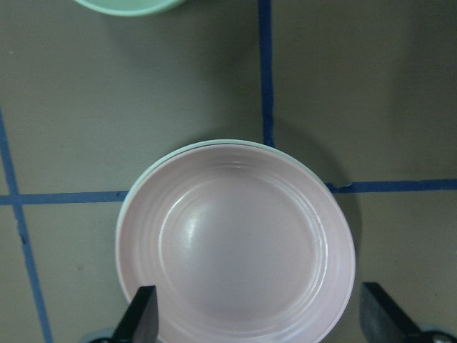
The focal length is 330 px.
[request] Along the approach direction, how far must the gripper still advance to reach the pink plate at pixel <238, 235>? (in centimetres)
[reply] 16.5 cm
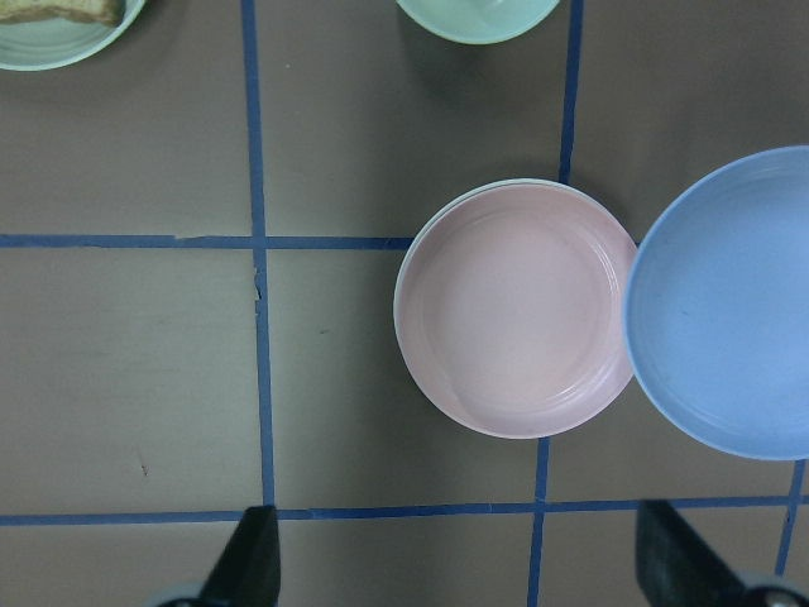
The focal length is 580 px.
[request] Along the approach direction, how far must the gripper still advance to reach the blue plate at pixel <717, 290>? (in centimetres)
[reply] 28.8 cm
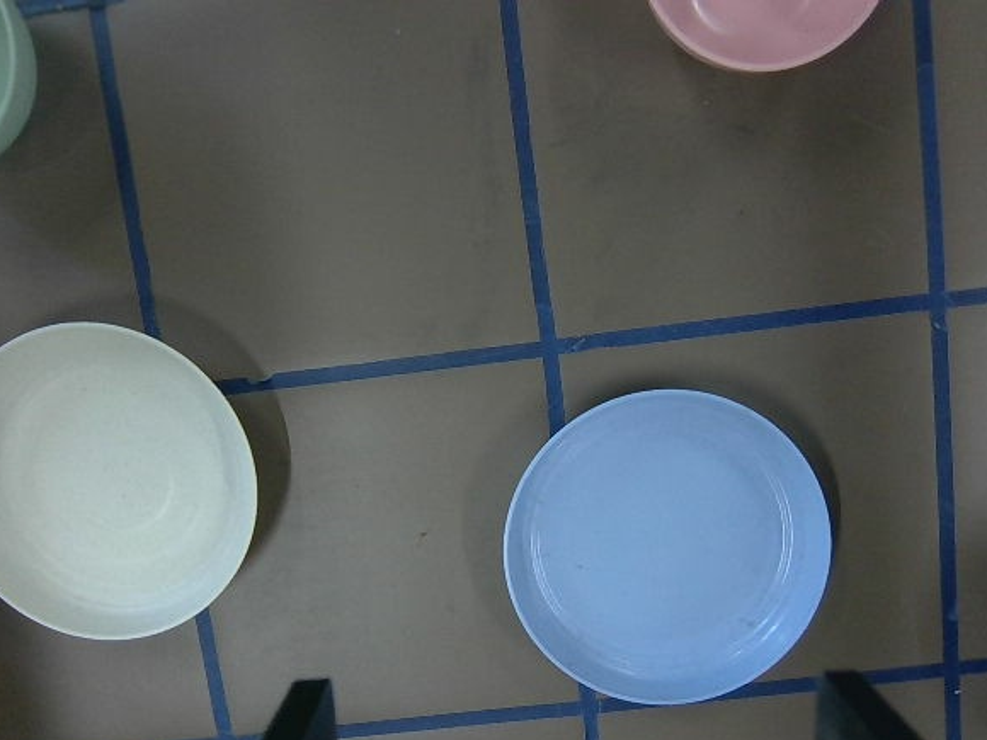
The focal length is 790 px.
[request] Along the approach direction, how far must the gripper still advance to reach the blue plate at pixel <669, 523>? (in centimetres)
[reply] 33.8 cm
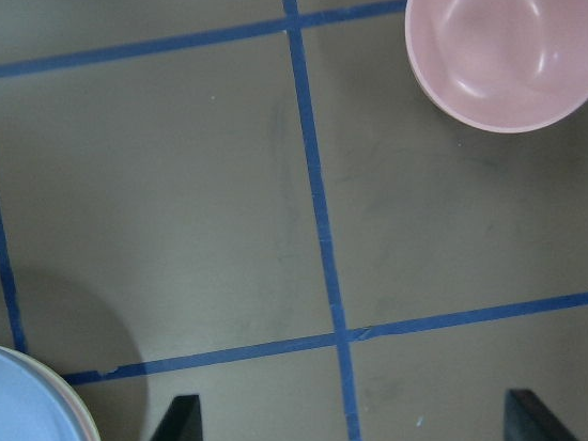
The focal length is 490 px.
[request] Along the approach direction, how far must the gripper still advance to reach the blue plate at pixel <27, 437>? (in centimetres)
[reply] 20.9 cm
